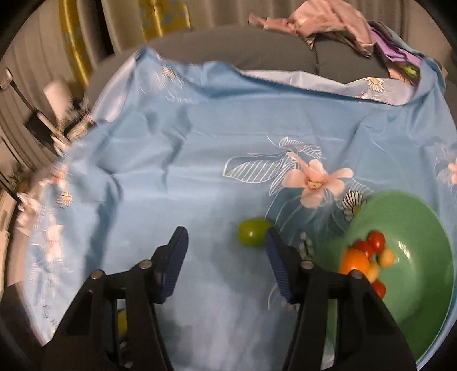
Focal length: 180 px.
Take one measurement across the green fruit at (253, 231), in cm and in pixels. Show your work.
Real size ≈ 3.4 cm
Edges: (246, 246), (260, 218)
Size in pixels = sqrt((260 - 246)^2 + (246 - 218)^2) = 31 px
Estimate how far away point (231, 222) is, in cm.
21.6
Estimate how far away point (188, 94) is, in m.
0.420
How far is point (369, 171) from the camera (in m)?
0.235
